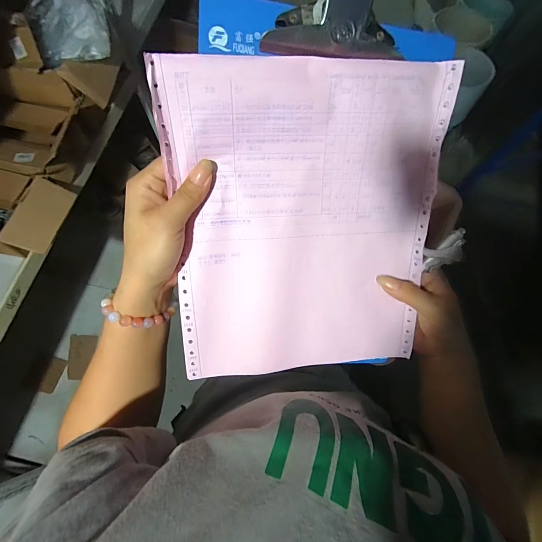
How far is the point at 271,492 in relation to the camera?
0.18 meters

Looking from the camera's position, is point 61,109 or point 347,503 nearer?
point 347,503

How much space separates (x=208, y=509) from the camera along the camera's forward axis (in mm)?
162

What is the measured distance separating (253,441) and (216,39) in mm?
291

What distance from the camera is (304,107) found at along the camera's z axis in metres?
0.23

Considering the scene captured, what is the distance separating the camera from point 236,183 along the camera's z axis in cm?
25.0

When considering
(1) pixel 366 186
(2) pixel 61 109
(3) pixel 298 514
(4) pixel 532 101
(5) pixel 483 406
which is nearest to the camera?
(3) pixel 298 514

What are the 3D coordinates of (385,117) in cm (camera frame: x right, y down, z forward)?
(9.2, -12.4, 23.8)

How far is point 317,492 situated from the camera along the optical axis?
185mm

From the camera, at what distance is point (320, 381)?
42.9cm

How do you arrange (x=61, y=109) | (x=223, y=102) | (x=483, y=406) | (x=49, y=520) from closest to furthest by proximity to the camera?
(x=49, y=520) → (x=223, y=102) → (x=483, y=406) → (x=61, y=109)

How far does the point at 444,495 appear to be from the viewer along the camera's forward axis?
0.21 meters

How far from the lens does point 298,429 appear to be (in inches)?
8.28

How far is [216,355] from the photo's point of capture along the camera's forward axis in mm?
293

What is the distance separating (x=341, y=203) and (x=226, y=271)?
0.12 metres

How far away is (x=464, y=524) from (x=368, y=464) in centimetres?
7.1

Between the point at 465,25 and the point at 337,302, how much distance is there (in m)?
1.90

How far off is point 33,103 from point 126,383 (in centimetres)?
95.2

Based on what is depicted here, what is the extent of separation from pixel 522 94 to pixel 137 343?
80.42 inches

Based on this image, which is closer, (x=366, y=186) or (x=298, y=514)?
(x=298, y=514)

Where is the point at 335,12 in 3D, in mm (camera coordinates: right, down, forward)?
(48, -189, 216)

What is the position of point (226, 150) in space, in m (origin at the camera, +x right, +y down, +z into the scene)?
(-0.036, -0.099, 0.241)

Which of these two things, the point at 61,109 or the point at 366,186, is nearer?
the point at 366,186
